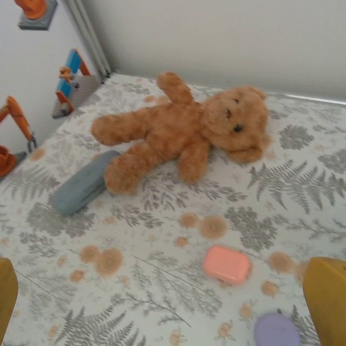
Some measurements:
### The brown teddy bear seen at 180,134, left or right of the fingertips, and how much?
right by 3.8 cm

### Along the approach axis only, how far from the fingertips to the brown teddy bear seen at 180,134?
42.5 cm

